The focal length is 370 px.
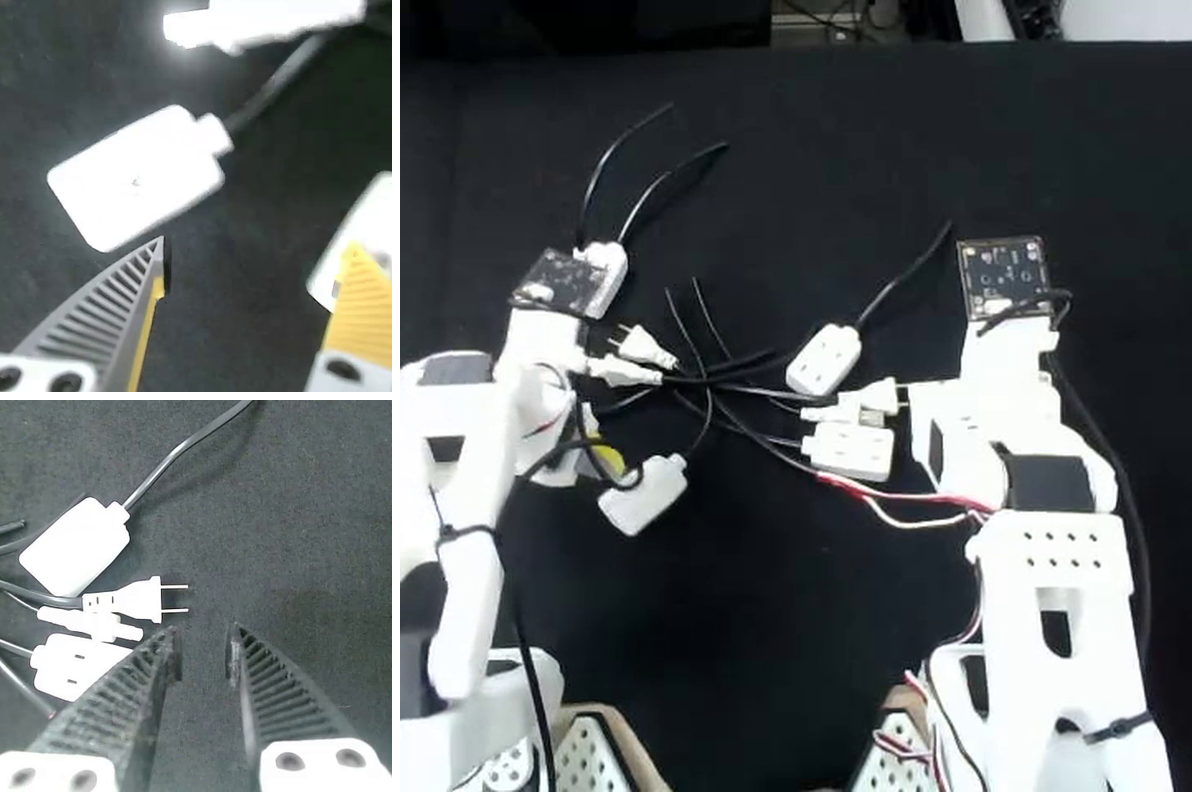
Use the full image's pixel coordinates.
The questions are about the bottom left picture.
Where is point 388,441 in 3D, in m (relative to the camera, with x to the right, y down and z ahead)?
(0.113, -0.091, 0.213)

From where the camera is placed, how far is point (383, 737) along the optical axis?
0.187 meters

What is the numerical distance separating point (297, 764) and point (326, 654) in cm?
12.6

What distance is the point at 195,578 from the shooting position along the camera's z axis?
0.201 meters

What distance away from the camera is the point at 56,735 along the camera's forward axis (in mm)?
86

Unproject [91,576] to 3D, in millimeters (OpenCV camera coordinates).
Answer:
(-54, -10, 192)

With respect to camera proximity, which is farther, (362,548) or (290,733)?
(362,548)

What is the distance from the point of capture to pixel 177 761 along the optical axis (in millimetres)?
186

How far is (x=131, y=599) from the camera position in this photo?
7.26 inches

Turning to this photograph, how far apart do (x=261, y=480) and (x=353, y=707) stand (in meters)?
0.132

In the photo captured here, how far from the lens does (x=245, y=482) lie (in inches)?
8.24

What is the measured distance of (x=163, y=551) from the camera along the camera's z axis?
203 millimetres

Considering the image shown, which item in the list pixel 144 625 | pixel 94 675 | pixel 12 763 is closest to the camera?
pixel 12 763

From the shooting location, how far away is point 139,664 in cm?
11.4

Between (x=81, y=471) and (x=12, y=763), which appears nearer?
(x=12, y=763)

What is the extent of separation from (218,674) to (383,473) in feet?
0.485

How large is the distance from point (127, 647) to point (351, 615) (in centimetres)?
12.0

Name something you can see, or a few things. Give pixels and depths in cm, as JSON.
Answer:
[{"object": "loose two-prong plug", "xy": [131, 602], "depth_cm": 18.5}, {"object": "white outlet socket", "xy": [76, 546], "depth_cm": 18.5}, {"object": "black bench", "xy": [348, 522], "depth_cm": 20.5}]
